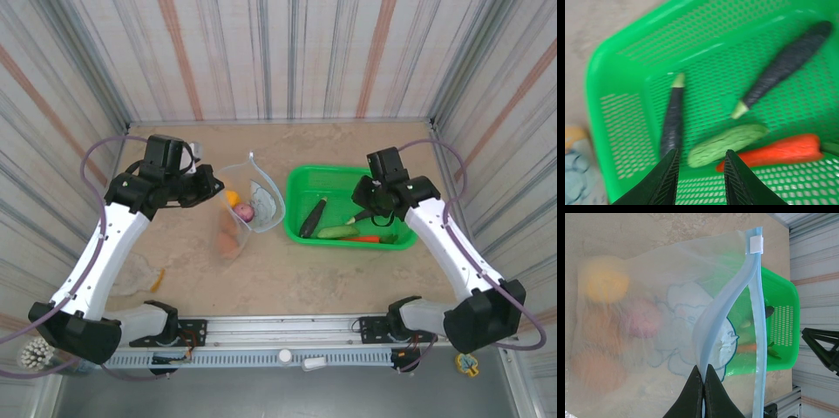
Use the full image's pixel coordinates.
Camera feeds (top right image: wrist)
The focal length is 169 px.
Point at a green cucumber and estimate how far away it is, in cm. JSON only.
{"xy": [729, 143], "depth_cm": 23.2}
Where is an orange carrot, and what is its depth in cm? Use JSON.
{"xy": [779, 149], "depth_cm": 21.3}
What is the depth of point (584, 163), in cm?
31.4
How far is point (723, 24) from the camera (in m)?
0.23
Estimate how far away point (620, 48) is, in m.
0.24
